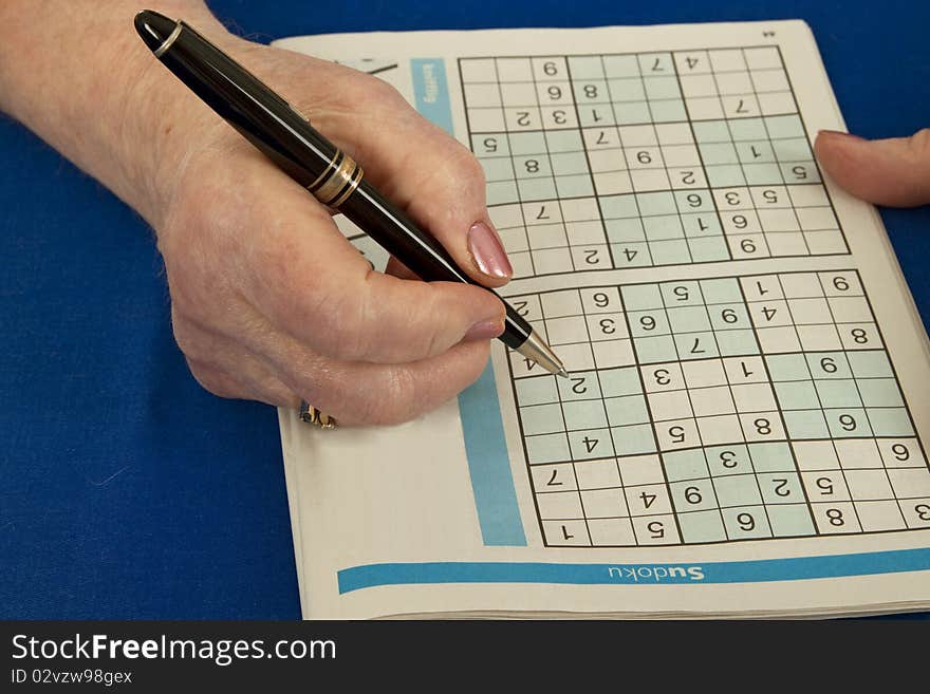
[INFO] the gold band on pen at <337, 181> major axis length: 1.3 centimetres
[INFO] gripper opening for the black ballpoint pen at <313, 162>: 1.2 centimetres
[INFO] the black ballpoint pen at <313, 162> major axis length: 13.3 centimetres
